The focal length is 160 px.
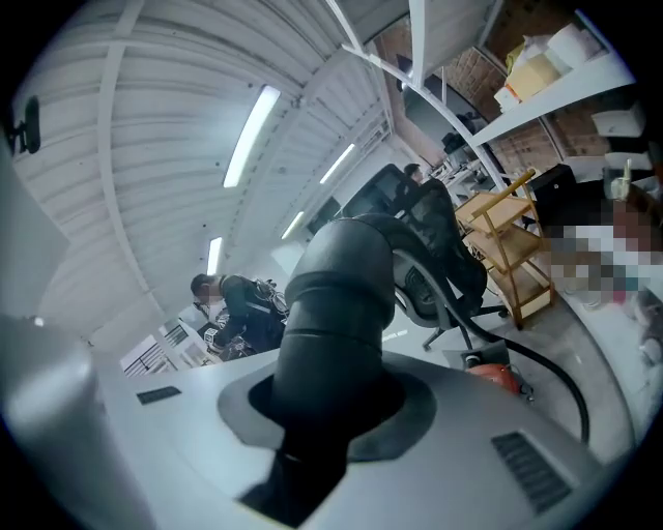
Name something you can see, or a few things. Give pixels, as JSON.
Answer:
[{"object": "vacuum", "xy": [495, 375]}]

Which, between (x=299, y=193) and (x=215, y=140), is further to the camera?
(x=299, y=193)

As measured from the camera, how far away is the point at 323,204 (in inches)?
208.08

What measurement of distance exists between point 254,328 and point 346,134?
165.05 inches

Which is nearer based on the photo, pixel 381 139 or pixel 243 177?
pixel 243 177

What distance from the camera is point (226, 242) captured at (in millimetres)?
3115

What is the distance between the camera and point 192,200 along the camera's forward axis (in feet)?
5.396

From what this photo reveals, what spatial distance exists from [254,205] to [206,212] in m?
0.897

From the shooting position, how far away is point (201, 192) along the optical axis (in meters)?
1.677

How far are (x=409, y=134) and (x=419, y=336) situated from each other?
425.2 centimetres

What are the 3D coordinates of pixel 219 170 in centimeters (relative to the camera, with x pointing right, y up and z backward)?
(-145.6, 131.1, -162.8)

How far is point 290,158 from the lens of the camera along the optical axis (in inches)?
100.86

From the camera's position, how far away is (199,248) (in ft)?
8.320

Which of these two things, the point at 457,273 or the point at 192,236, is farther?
the point at 192,236

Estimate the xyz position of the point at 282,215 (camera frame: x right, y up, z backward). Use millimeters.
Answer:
(-1404, 1598, -4482)

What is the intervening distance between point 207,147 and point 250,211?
1526mm

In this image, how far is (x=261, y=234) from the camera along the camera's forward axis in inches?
173.63

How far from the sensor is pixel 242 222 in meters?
2.817
